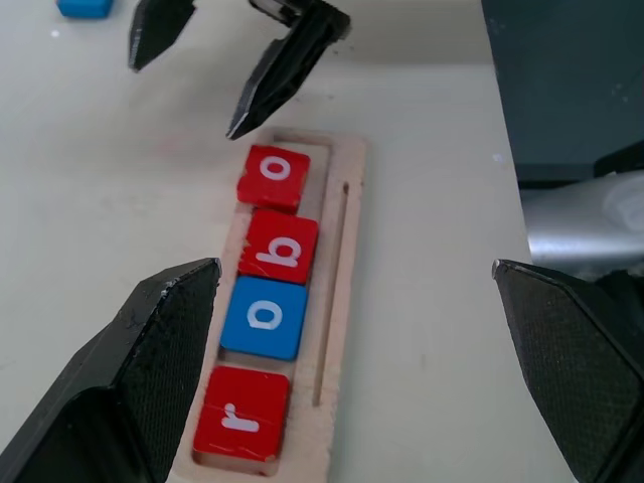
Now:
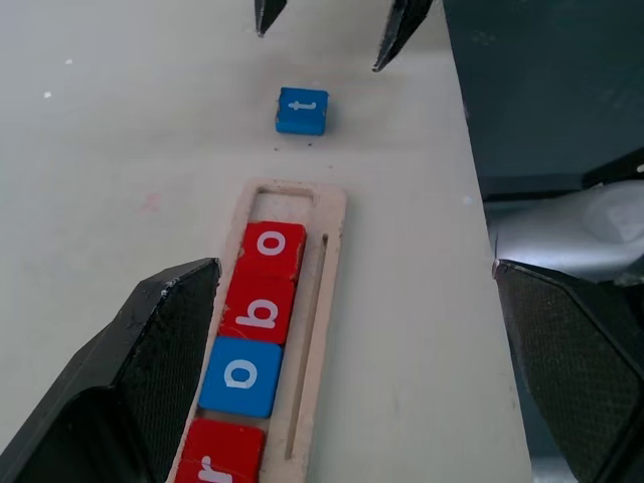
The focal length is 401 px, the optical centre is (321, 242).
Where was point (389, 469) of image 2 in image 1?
[420, 421]
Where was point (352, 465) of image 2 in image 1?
[381, 416]
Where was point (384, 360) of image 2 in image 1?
[414, 312]
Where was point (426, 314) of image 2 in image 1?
[456, 267]
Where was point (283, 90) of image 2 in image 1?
hidden
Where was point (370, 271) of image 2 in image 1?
[398, 223]
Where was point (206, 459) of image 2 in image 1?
[230, 406]
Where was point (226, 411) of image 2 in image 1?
[250, 357]
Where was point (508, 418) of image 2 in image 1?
hidden
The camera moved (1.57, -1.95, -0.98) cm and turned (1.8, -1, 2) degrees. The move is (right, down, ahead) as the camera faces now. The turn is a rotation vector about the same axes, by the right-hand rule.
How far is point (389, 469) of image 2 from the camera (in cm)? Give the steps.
Same point in image 1: (420, 421)
Lens distortion: small
Without the rotation = (420, 421) rotated by (-1.8, 1, -2) degrees = (436, 433)
Shift in x = 436 - 389 = 47 px
Pixels from centre = 436 - 321 = 115 px
Depth = (focal length × move right - pixels from centre × move ahead) / shift = (401 × 1.57 - 115 × (-0.98)) / 47 = (629.57 - (-112.7)) / 47 = 742.27 / 47 = 15.8 cm
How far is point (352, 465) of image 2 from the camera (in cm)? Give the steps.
Same point in image 1: (381, 416)
Lens distortion: small
Without the rotation = (381, 416) rotated by (-1.8, 1, -2) degrees = (395, 429)
Shift in x = 395 - 352 = 43 px
Pixels from centre = 395 - 321 = 74 px
Depth = (focal length × move right - pixels from centre × move ahead) / shift = (401 × 1.57 - 74 × (-0.98)) / 43 = (629.57 - (-72.52)) / 43 = 702.09 / 43 = 16.3 cm
